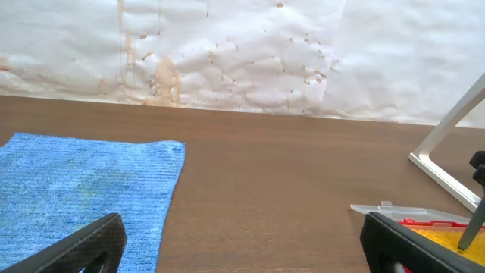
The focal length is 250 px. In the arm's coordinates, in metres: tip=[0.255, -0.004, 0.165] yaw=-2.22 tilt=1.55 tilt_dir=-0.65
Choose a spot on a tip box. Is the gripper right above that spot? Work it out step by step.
Tip box: at (424, 225)
Going straight down, the gripper lands: below the image
Error right in the image ≈ 0.267 m
Error up in the image ≈ 0.188 m
Image right, in the arm's axes = (cos(yaw), sin(yaw)) = (cos(-2.22), sin(-2.22)) = (-0.605, -0.797)
Image up, in the arm's axes = (-sin(yaw), cos(yaw)) = (0.797, -0.605)
Move = error right × image right + error up × image up = 0.267 × (-0.605, -0.797) + 0.188 × (0.797, -0.605) = (-0.012, -0.327) m
Goal = tip + move = (0.255, -0.004) + (-0.012, -0.327) = (0.243, -0.331) m
Length of the move = √((-0.012)² + (-0.327)²) = 0.327 m
Lined up (within 0.02 m)? 0.327 ≥ 0.02, so no
